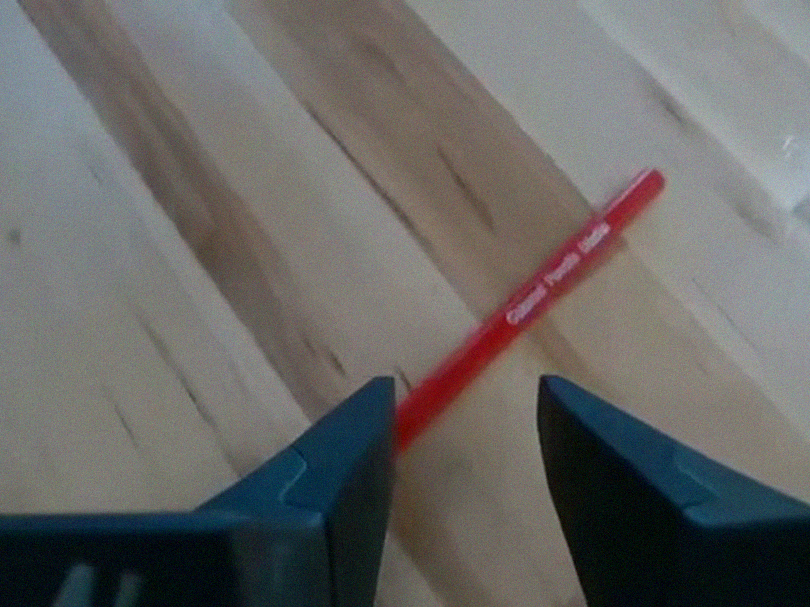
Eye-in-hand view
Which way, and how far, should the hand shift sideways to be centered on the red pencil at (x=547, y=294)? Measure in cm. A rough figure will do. 2 right
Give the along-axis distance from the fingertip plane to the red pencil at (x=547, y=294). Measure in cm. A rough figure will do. 3
